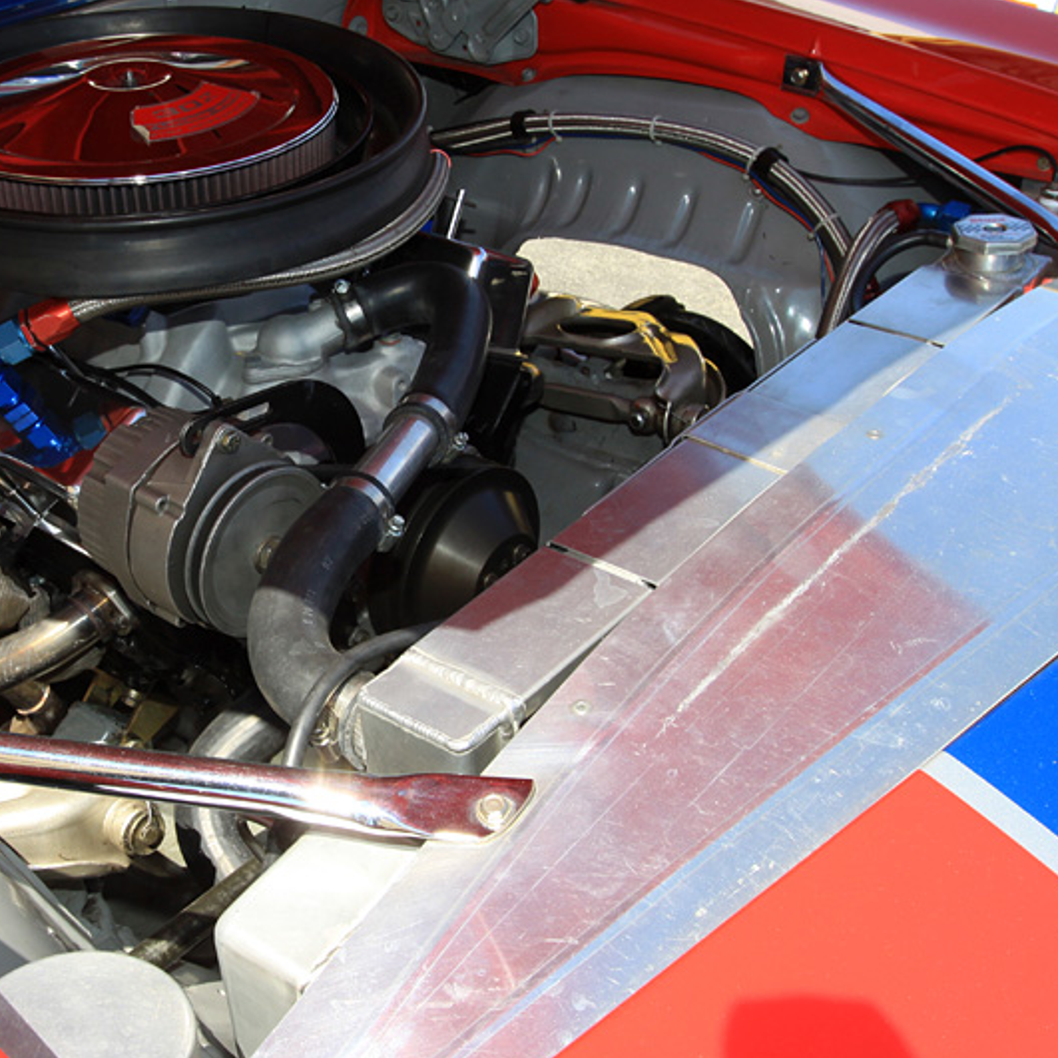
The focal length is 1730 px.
The range from the camera to the aluminum tube at (x=126, y=772) is 32.1 inches.
From the viewpoint, the black air filter housing at (x=136, y=152) is farther than the spot at (x=827, y=652) by approximately 14.1 inches.
The red air cleaner lid at (x=132, y=126) lies at roughly 49.1 inches from the camera.
The camera sees the black rubber hose at (x=373, y=477) at a depth of 43.1 inches.
The spot at (x=654, y=588) appears at a camera distance of 36.5 inches.
Straight-line distance, the aluminum tube at (x=126, y=772) to the black air filter housing at (x=136, y=152): 22.1 inches.
The range from the camera to the spot at (x=873, y=616) is 35.2 inches.
